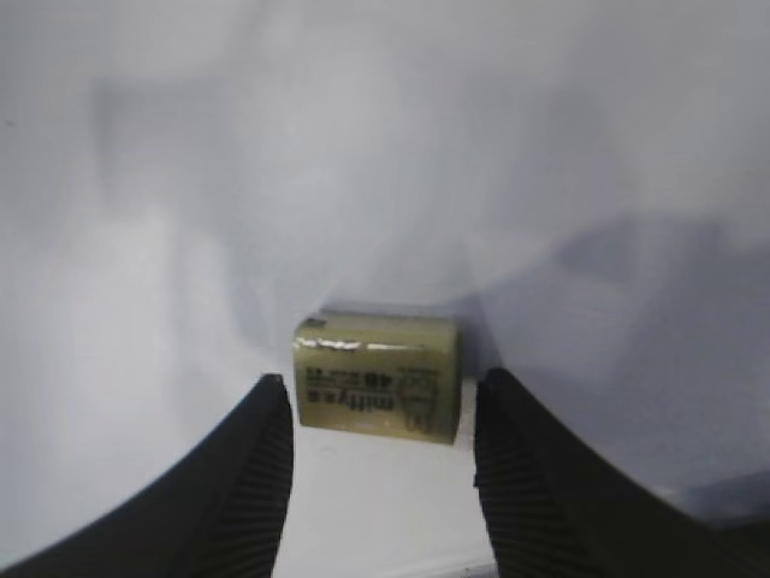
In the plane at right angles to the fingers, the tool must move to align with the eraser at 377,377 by 0.001 m to the left and 0.011 m up.
